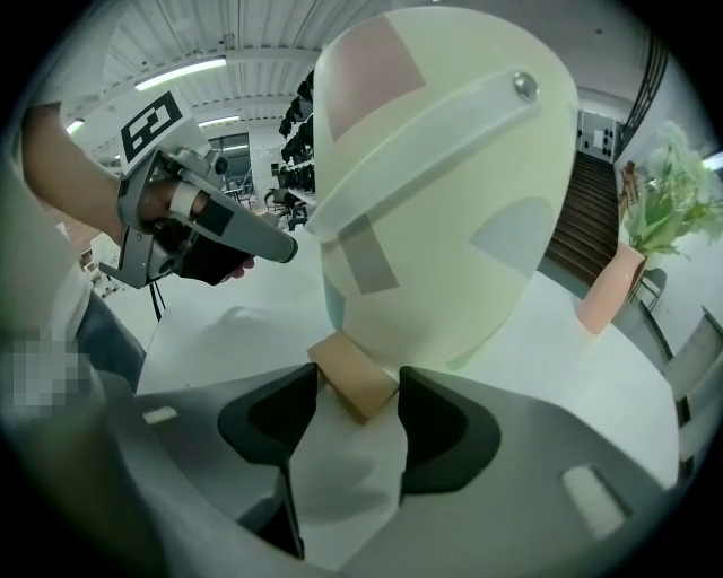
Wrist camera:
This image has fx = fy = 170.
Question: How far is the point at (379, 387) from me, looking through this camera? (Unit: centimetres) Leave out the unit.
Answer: 10.1

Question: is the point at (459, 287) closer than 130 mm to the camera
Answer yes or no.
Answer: yes

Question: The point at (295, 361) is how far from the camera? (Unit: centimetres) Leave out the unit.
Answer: 12.0

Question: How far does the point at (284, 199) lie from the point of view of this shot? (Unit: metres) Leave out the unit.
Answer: 2.898

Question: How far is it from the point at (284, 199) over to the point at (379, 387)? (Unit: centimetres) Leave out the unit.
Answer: 355.6

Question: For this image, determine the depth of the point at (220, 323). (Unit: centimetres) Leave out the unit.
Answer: 14.4

